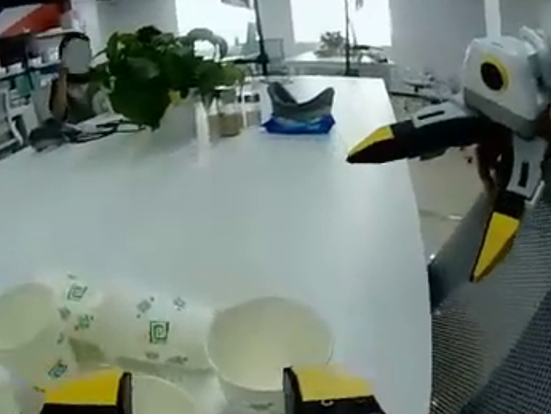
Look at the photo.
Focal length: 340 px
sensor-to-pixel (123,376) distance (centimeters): 9.0
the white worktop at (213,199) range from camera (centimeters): 52.8
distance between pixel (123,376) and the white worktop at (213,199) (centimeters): 44.6
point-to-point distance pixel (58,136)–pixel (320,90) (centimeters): 109.3
